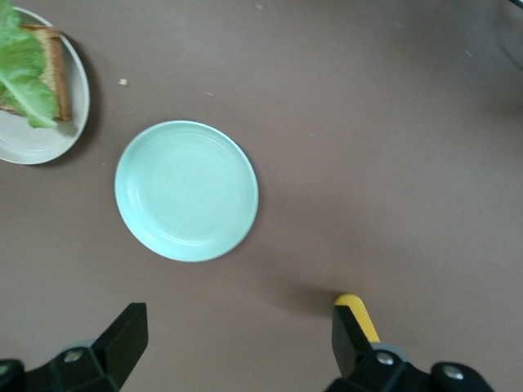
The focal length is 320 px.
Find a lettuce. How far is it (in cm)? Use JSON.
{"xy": [22, 59], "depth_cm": 38.0}
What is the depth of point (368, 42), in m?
0.403
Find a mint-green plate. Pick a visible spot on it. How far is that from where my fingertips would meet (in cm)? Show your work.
Where the fingertips would meet: pixel (242, 312), depth: about 16.4 cm
Mint-green plate: pixel (185, 185), depth: about 45.3 cm
Ahead = object depth - fingertip depth = 45.3 - 16.4 = 28.9 cm
Right of the fingertips: about -10.0 cm
Down from the fingertips: about -7.6 cm
Distance = sqrt(ahead^2 + right^2 + down^2) = sqrt(28.9^2 + (-10.0)^2 + (-7.6)^2) = 31.5 cm
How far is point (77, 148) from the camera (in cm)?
45.4
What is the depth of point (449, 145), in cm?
42.6
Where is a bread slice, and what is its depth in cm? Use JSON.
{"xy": [47, 34], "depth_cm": 38.7}
